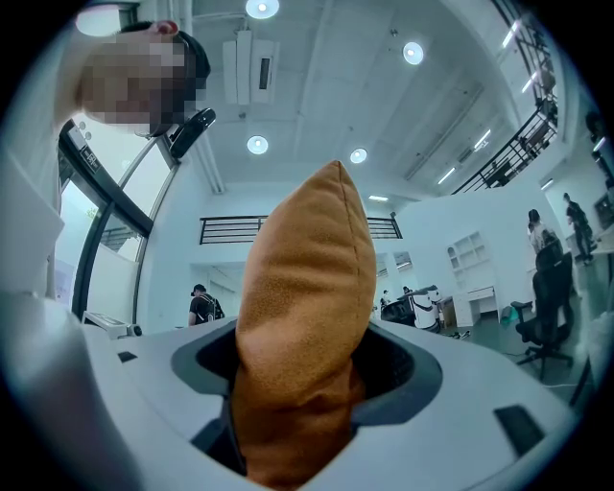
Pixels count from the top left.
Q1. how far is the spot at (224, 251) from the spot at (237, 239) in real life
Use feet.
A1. 1.6 feet

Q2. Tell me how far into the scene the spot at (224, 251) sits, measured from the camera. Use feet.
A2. 10.1 feet

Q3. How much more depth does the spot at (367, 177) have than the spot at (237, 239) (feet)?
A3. 5.7 feet

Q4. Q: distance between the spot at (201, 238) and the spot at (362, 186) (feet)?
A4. 17.9 feet

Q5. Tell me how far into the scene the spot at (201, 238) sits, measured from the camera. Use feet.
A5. 10.5 feet

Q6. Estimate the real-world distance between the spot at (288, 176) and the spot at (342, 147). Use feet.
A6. 7.2 feet

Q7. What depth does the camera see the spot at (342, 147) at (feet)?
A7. 14.3 feet

